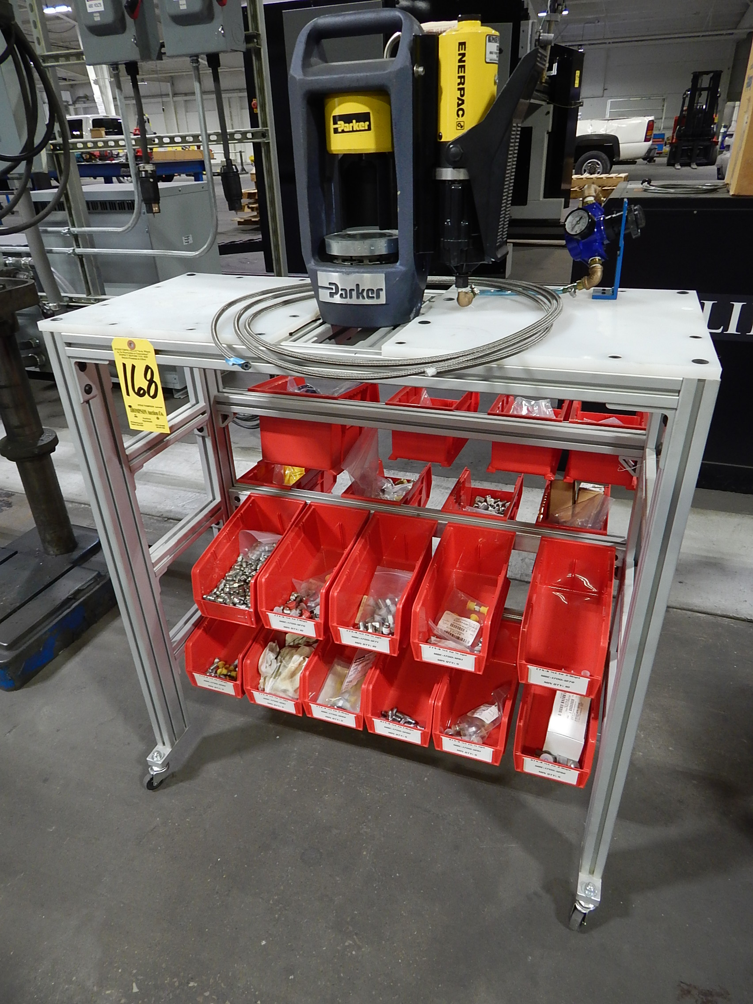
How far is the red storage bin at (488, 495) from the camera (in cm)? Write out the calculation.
Edge pixels: (450, 491), (520, 500)
Physical size ≈ 16.6 cm
Apparent size = sqrt((520 - 450)^2 + (500 - 491)^2) = 71 px
Focal length ≈ 670 px
Depth = focal length * physical size / apparent size = 670 * 16.6 / 71 = 156.6 cm
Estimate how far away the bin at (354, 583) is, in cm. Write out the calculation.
Edge pixels: (397, 515), (360, 647)
Physical size ≈ 27.8 cm
Apparent size = sqrt((397 - 360)^2 + (647 - 515)^2) = 137 px
Depth = focal length * physical size / apparent size = 670 * 27.8 / 137 = 136.0 cm
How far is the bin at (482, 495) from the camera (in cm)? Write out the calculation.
Edge pixels: (451, 490), (521, 499)
Physical size ≈ 16.5 cm
Apparent size = sqrt((521 - 451)^2 + (499 - 490)^2) = 71 px
Depth = focal length * physical size / apparent size = 670 * 16.5 / 71 = 155.7 cm
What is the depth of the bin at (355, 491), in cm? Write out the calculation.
Edge pixels: (341, 496), (431, 476)
Physical size ≈ 22.8 cm
Apparent size = sqrt((431 - 341)^2 + (496 - 476)^2) = 92 px
Depth = focal length * physical size / apparent size = 670 * 22.8 / 92 = 166.0 cm
